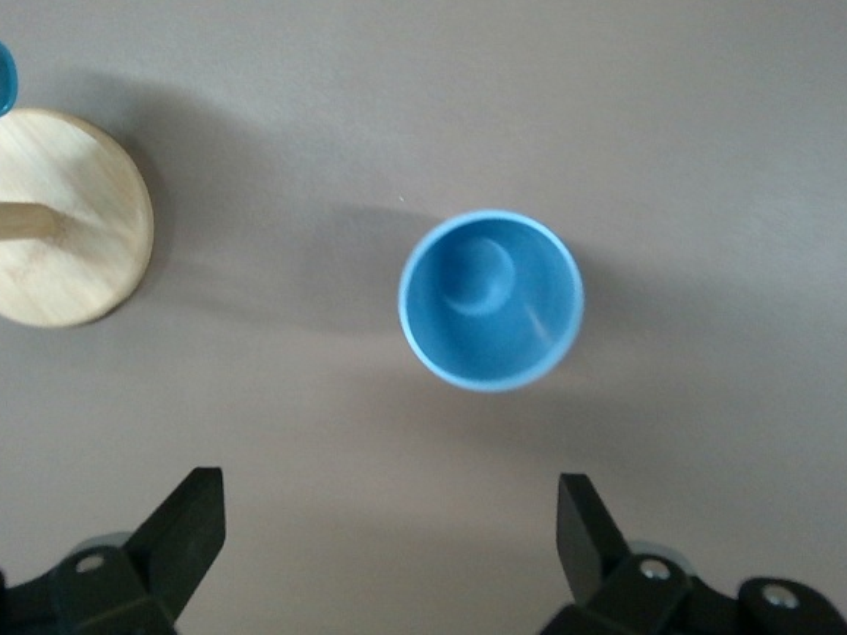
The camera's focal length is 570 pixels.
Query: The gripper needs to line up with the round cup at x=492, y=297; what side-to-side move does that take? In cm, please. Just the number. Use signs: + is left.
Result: -5.0
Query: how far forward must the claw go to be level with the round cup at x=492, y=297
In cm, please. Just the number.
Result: 19.3
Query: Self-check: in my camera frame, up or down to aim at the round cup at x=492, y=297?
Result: up
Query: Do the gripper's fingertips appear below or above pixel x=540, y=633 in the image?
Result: above
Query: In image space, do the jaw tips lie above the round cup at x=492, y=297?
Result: no
